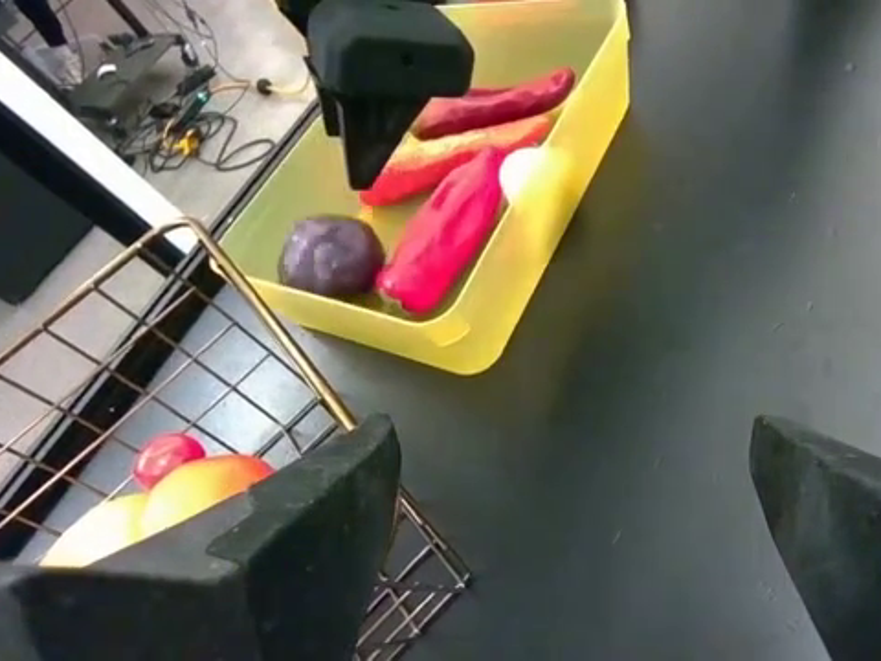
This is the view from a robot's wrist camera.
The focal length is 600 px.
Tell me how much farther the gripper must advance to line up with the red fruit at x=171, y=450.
Approximately 17 centimeters.
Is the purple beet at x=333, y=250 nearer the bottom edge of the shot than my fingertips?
No.
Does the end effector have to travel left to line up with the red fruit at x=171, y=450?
yes
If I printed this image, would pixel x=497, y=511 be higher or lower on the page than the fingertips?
In the image, pixel x=497, y=511 appears lower than the fingertips.
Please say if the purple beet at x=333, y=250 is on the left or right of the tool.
Looks like left.
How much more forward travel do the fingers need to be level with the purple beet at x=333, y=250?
Around 25 centimeters to go.
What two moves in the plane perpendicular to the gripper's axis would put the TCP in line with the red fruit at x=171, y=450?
It's 19 centimeters to the left and 11 centimeters down in the gripper's frame.
